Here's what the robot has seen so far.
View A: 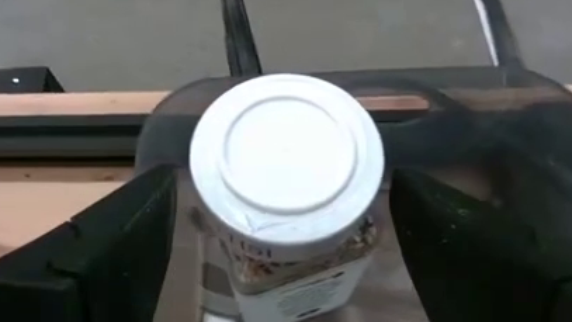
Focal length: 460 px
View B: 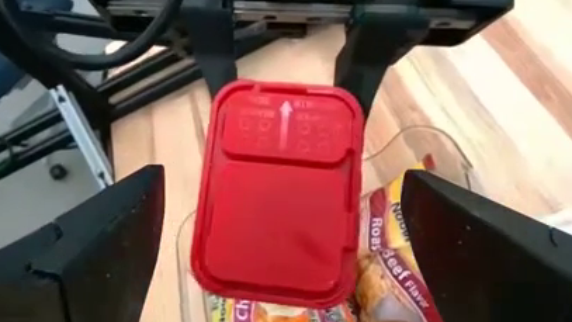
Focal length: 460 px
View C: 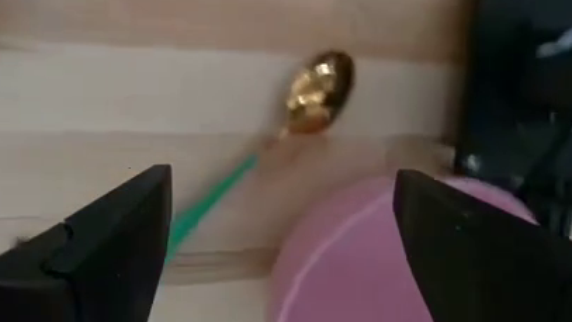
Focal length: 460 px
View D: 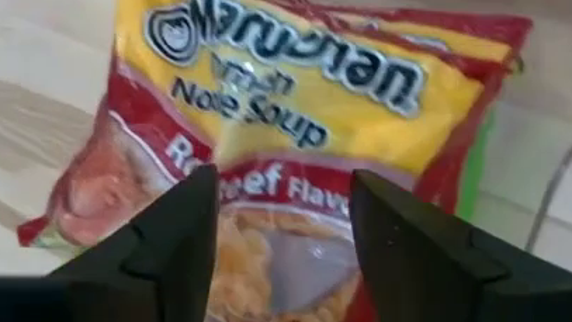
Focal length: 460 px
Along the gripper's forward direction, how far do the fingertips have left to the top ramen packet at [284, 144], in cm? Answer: 2.0 centimetres
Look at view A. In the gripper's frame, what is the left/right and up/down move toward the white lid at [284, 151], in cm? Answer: 0.1 centimetres to the left, then 0.8 centimetres up
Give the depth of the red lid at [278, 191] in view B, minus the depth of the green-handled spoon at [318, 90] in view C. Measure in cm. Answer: -12.3 centimetres
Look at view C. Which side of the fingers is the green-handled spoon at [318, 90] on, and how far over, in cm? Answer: 3.1 centimetres to the right
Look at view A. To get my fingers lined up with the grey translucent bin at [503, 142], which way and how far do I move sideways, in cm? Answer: 9.0 centimetres to the right
